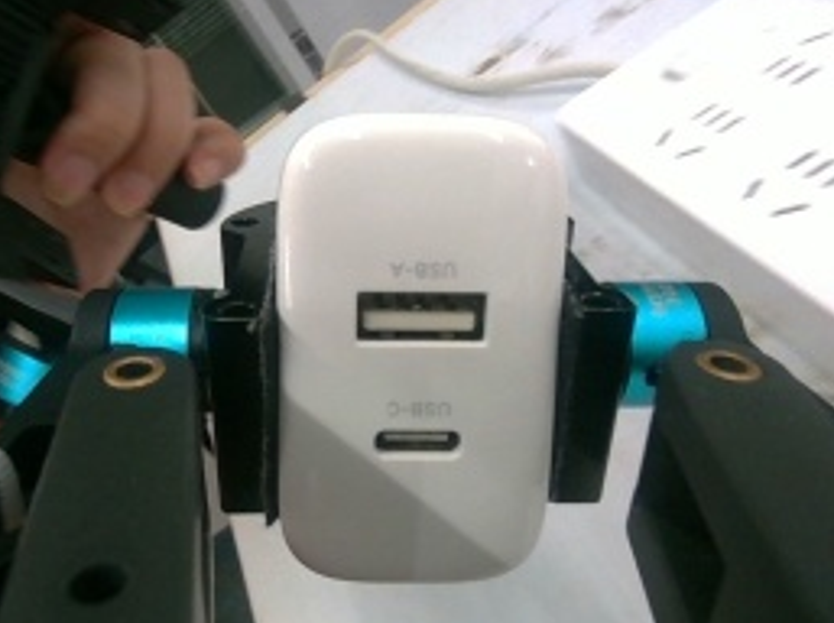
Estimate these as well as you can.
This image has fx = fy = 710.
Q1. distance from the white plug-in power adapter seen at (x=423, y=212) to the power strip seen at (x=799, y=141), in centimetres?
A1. 16.6

